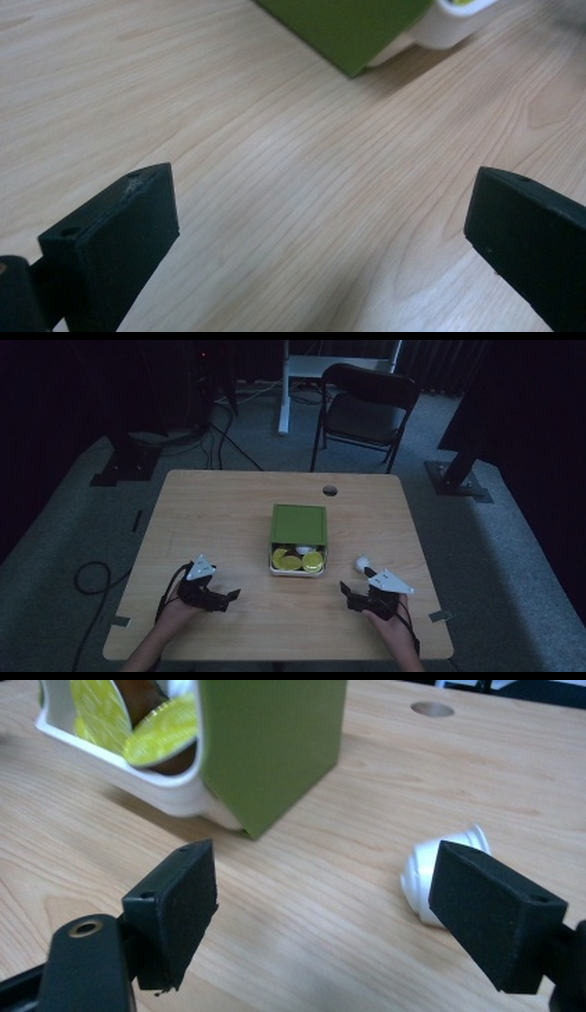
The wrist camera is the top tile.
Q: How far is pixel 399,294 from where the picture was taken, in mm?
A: 127
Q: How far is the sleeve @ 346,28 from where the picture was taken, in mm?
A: 177
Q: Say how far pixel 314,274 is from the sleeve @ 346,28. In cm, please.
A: 14
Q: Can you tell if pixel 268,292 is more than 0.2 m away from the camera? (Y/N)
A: N
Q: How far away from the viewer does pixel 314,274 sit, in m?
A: 0.13
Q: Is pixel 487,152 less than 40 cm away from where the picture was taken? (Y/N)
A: Y
